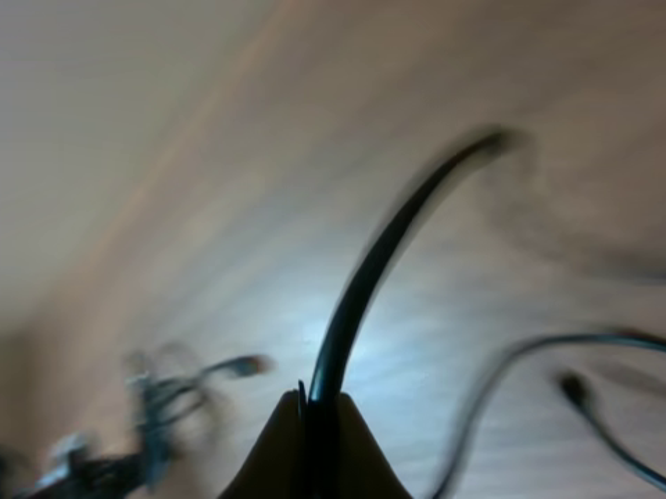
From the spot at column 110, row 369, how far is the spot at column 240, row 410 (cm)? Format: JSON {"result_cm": 32.0}
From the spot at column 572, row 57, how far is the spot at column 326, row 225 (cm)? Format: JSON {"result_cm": 22.2}
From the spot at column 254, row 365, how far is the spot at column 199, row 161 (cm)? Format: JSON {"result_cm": 25.9}
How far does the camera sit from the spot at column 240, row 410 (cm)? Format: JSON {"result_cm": 46.8}
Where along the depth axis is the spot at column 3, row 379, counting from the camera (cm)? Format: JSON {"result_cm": 97.6}
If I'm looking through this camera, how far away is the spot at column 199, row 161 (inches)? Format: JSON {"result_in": 21.6}
